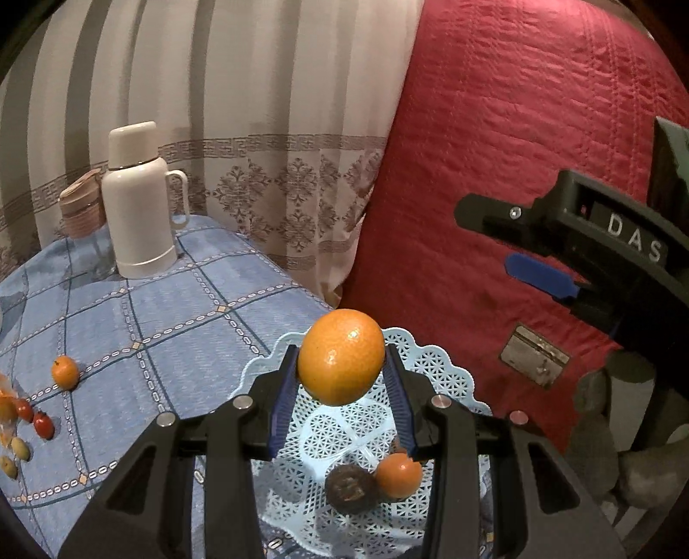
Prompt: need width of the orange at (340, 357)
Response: 3.5 centimeters

